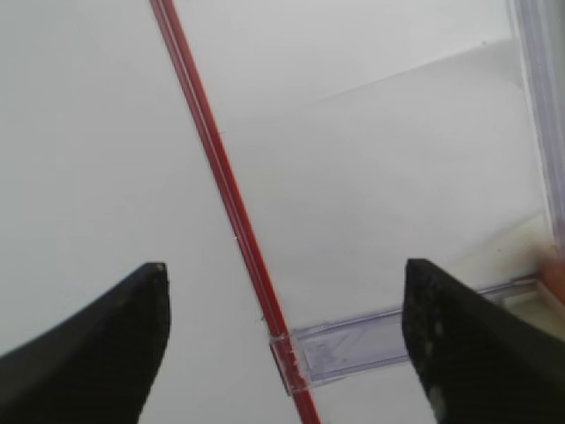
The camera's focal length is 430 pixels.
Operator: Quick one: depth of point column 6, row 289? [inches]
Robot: Maybe 10.8 in.
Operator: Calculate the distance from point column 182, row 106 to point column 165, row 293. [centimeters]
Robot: approx 13.8 cm
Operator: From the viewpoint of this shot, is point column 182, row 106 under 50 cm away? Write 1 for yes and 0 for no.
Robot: 1
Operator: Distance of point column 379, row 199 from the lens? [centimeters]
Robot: Close to 23.7 cm.
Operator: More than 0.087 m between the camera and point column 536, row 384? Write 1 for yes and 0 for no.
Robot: 0
